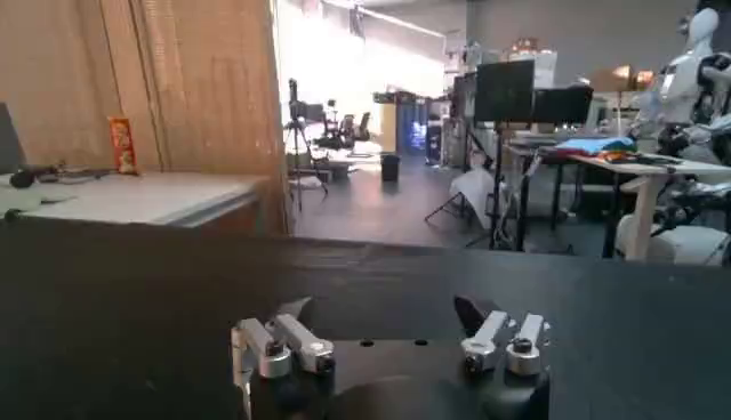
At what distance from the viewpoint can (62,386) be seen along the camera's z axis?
0.320 metres

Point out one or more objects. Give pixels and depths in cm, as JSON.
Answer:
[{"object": "red can", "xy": [120, 144], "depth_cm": 135.9}, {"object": "table", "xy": [138, 285], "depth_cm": 50.2}]

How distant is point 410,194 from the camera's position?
4.517 m

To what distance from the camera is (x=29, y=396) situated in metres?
0.310

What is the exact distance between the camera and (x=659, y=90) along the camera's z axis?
7.780ft

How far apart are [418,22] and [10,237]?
662.0 centimetres

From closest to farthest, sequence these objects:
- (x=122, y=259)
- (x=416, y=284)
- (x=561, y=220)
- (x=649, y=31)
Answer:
(x=416, y=284), (x=122, y=259), (x=561, y=220), (x=649, y=31)

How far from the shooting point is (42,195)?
100.1 centimetres

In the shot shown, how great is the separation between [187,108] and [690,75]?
2.777 meters

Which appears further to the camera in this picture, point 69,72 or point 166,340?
point 69,72

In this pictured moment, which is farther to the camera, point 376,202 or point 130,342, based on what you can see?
point 376,202

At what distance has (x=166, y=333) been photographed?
1.292ft

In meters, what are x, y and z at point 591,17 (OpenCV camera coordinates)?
(3.676, -3.262, 6.073)

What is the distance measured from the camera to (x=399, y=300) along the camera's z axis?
44.7 cm

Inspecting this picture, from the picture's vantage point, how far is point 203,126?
4.750 feet

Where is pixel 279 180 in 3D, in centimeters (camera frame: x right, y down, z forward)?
(-28.7, -11.1, 120.2)

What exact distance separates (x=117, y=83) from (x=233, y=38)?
1.772 feet

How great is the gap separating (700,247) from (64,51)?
345.3 centimetres
